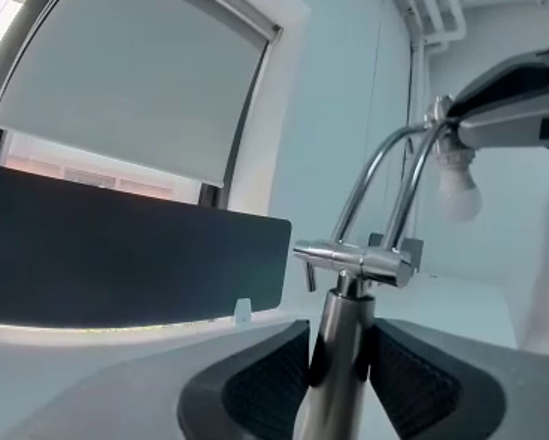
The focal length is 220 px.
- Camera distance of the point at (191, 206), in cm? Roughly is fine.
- Roughly 45 centimetres
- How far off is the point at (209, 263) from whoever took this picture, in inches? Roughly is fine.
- Roughly 19 inches
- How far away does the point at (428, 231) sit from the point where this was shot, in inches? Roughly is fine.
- Roughly 57 inches
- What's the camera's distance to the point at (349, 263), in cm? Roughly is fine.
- Roughly 9 centimetres
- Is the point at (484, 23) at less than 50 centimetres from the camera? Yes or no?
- No
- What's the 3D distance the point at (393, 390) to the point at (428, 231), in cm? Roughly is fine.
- Roughly 176 centimetres
